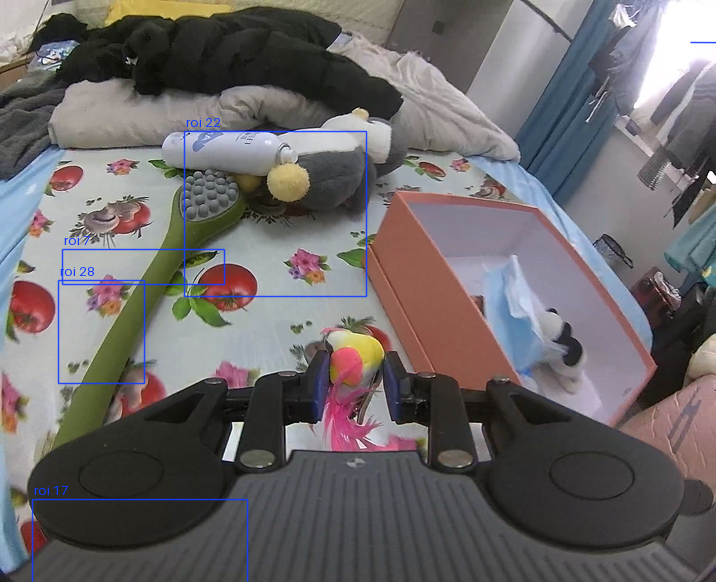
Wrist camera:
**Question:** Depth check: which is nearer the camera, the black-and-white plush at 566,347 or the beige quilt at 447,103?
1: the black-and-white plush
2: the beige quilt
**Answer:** 1

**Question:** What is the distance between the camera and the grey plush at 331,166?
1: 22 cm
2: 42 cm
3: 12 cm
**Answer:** 2

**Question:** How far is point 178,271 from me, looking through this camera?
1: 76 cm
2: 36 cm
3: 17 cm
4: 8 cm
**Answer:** 2

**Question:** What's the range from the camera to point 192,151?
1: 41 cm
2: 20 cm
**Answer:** 1

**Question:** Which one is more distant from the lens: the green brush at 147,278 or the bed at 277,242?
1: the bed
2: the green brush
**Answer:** 1

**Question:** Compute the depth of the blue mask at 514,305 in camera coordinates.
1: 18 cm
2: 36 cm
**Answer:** 2

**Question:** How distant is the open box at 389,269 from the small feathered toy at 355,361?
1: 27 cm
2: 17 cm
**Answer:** 1

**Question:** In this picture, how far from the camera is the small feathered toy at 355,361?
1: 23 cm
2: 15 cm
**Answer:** 2

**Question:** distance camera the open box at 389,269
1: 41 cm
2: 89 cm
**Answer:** 1

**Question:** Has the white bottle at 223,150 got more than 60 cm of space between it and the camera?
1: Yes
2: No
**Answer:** 2

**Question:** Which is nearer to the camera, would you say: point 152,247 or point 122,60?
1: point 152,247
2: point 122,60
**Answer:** 1

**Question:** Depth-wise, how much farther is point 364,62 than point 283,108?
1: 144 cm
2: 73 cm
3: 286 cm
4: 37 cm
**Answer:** 4

